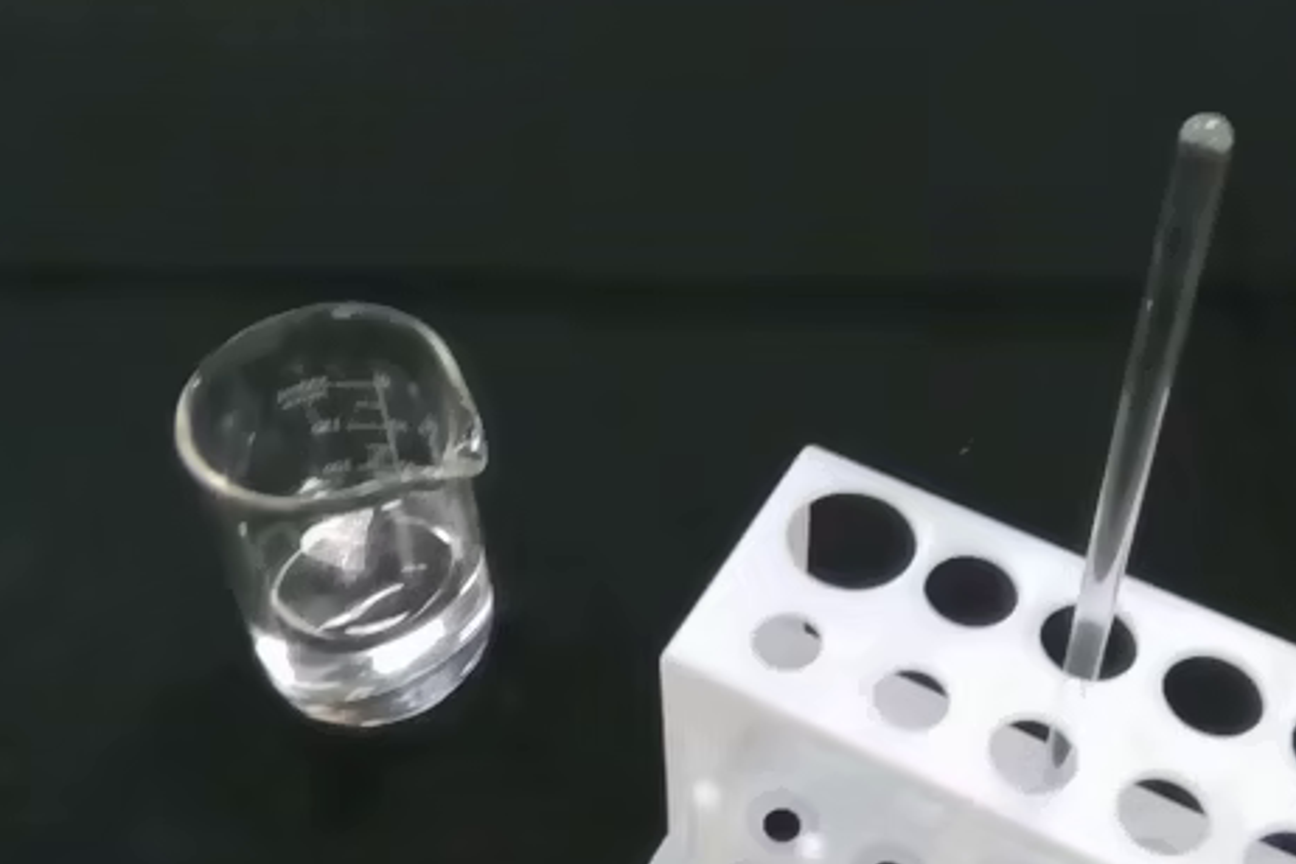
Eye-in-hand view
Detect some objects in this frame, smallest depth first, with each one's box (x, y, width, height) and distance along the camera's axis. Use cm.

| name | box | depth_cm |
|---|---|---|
| glass stirring rod | [1063, 115, 171, 567] | 25.7 |
| clear glass beaker | [174, 303, 320, 424] | 47.4 |

